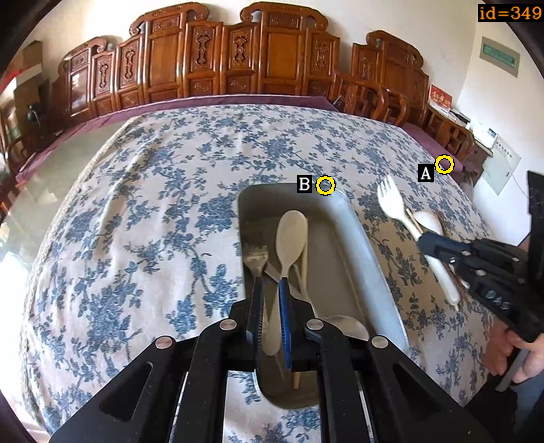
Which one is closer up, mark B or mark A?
Mark B.
